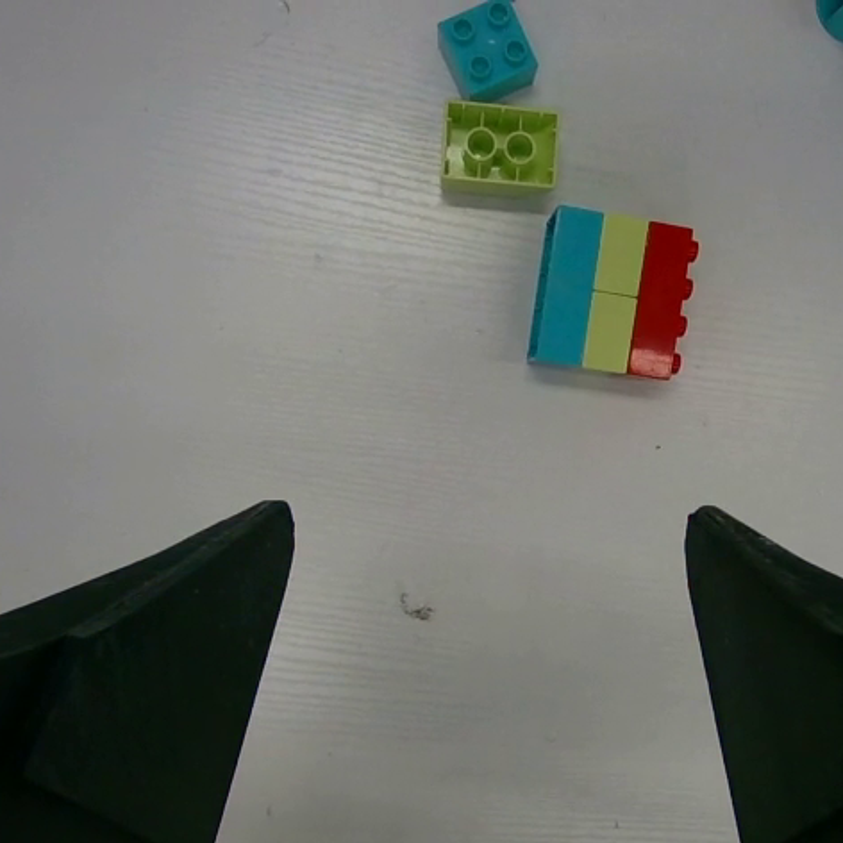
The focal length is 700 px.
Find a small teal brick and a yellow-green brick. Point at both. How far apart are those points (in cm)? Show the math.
Small teal brick: pixel (486, 49), depth ≈ 28.2 cm
Yellow-green brick: pixel (625, 233), depth ≈ 28.2 cm
Gap across the image ≈ 9.4 cm
Depth gap = 28.2 - 28.2 = 0.0 cm
Straight-line distance = √(gap across the image² + depth gap²) = √(9.4² + 0.0²) = 9.4 cm
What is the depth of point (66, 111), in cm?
28.6
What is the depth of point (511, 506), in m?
0.318
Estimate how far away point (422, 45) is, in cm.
29.8
